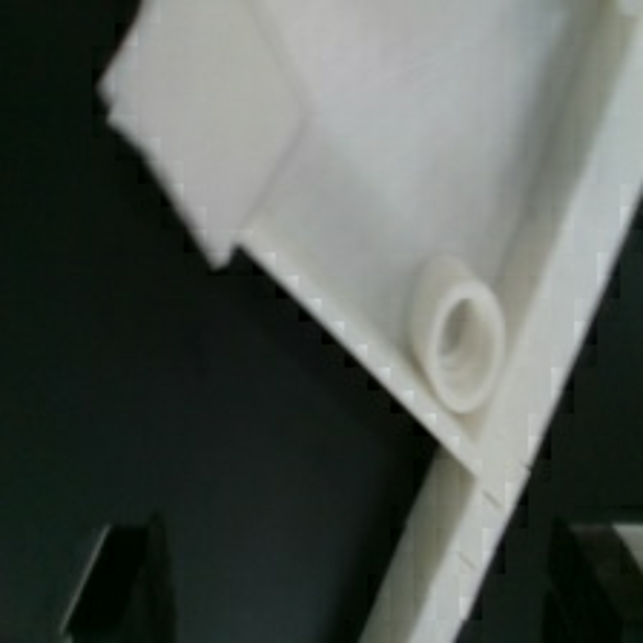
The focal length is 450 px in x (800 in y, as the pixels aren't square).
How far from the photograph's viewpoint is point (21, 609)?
195 mm

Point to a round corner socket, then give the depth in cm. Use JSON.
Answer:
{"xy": [460, 337], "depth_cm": 19.7}

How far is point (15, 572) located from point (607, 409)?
0.929 feet

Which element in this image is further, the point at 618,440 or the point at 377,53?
the point at 618,440

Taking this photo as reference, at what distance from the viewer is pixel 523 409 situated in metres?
0.193

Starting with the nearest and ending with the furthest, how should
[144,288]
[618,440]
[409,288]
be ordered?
[144,288], [409,288], [618,440]

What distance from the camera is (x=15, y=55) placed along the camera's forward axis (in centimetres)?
16.0

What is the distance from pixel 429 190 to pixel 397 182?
0.015m

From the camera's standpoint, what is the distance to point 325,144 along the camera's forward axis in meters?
0.188

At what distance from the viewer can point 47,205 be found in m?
0.170

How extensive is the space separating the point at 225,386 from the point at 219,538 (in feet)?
0.138

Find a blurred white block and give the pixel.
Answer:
(202, 130)

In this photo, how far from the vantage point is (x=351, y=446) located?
0.210 meters

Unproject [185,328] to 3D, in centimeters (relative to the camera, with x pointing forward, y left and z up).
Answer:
(18.6, 5.8, -0.3)

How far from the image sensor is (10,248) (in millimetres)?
170

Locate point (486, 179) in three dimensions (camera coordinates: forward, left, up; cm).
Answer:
(20.2, -7.1, 3.4)

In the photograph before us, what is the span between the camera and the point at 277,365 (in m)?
0.196

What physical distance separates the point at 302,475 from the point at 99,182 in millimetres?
109

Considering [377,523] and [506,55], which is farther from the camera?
[377,523]
